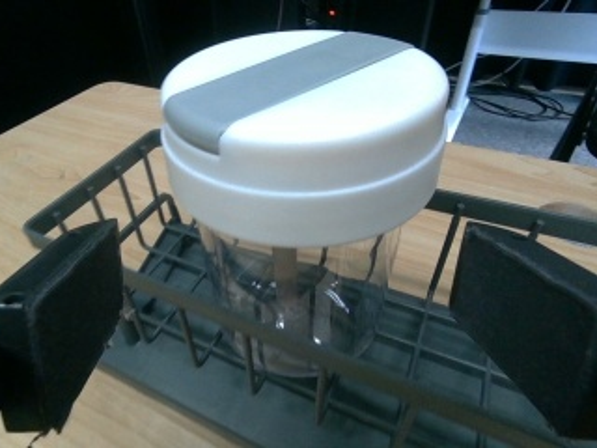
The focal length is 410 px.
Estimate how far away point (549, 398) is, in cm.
6.9
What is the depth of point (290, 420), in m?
0.181
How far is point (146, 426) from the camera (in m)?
0.202
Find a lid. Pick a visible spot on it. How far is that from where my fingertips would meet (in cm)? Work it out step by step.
Where the fingertips would meet: pixel (277, 247), depth: about 11.2 cm
Lid: pixel (305, 107), depth: about 9.5 cm
Forward = object depth - fingertip depth = 9.5 - 11.2 = -1.7 cm
Right of the fingertips: about 0.5 cm
Down from the fingertips: about -3.4 cm
Distance = sqrt(forward^2 + right^2 + down^2) = sqrt((-1.7)^2 + 0.5^2 + (-3.4)^2) = 3.8 cm
